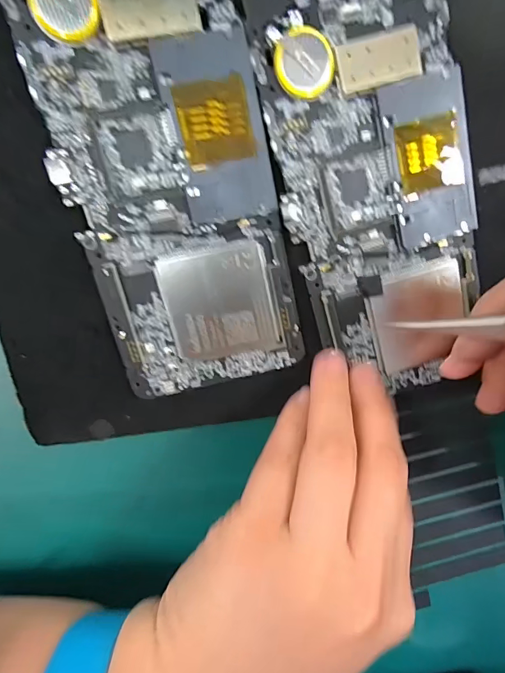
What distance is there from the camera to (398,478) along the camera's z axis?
132 millimetres

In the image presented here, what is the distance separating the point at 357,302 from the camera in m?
0.17

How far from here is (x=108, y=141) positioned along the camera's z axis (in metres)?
0.16

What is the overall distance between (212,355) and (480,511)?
0.557 feet

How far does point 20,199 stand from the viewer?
0.16 m

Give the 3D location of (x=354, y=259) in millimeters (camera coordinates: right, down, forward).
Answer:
(43, -30, 169)

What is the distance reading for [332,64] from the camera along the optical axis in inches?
6.02

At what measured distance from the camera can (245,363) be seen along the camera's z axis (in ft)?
0.57

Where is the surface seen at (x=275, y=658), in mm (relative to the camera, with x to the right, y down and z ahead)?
(7, 96, 111)

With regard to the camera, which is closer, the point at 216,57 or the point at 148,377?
the point at 216,57

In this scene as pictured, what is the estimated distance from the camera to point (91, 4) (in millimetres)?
147

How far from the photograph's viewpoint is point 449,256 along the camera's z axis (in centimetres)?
17.1

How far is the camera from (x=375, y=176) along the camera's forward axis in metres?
0.16

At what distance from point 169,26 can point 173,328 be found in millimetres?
99

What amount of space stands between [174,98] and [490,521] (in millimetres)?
245

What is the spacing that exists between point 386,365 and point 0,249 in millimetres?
157

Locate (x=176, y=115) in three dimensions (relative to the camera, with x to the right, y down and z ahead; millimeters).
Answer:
(-24, -74, 154)

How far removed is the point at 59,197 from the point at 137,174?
2.8cm

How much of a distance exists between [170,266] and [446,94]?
121 millimetres
